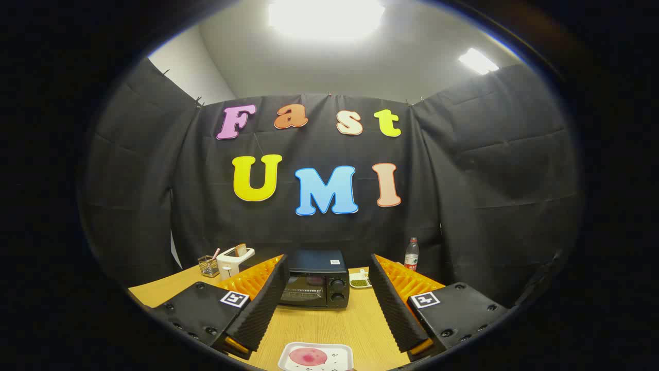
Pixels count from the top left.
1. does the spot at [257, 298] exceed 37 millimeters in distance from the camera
Yes.
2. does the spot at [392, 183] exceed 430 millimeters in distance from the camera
Yes.
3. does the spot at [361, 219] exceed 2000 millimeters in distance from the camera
No.
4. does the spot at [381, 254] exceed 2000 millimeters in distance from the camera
No.
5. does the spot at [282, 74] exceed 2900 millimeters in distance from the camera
No.
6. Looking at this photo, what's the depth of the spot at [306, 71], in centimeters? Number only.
135.9
